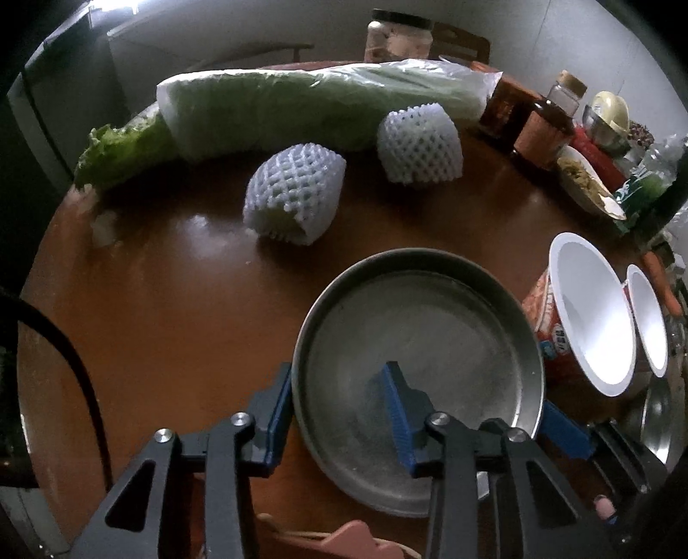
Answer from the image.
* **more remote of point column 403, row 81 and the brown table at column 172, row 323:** point column 403, row 81
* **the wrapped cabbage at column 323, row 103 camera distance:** 14.8 cm
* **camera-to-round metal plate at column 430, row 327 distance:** 14.5 cm
